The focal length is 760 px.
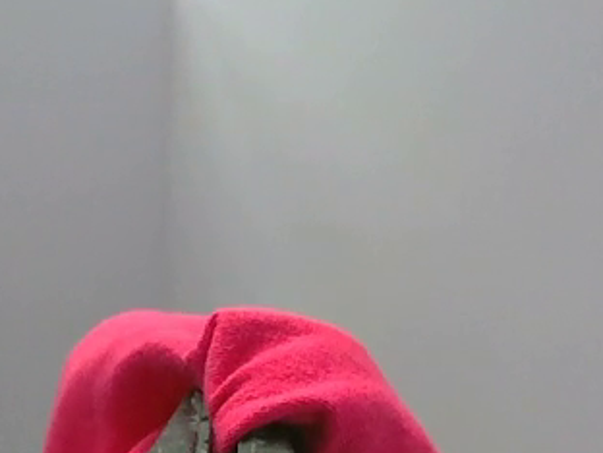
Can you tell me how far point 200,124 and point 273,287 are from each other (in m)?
0.236

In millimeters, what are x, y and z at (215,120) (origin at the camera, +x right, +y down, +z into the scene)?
(-103, -123, 919)

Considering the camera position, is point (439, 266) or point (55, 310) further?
point (55, 310)

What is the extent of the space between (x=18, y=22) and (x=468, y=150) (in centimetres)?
57.7

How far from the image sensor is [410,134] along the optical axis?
0.656 m

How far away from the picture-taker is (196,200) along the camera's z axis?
979 millimetres

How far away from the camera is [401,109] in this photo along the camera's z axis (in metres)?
0.663

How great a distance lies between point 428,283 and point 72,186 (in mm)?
508

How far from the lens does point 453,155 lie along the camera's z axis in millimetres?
618

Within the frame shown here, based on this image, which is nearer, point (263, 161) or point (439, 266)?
point (439, 266)

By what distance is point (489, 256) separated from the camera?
59.8 cm

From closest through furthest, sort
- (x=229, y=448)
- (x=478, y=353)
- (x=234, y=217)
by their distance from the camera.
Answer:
(x=229, y=448) → (x=478, y=353) → (x=234, y=217)

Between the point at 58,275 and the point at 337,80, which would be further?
the point at 58,275

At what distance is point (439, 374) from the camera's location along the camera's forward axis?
0.654 metres

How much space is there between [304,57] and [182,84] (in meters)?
0.261

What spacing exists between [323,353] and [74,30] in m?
0.907

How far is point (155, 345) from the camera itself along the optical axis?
0.135 m

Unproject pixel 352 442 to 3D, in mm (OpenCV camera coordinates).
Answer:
(7, 31, 109)

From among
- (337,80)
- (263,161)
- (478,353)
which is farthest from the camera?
(263,161)

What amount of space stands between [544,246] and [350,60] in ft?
0.850

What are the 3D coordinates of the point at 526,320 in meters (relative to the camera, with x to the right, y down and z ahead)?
(0.169, 0.071, 0.576)

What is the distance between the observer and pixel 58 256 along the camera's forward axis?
95.6 centimetres

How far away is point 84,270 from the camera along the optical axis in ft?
3.227
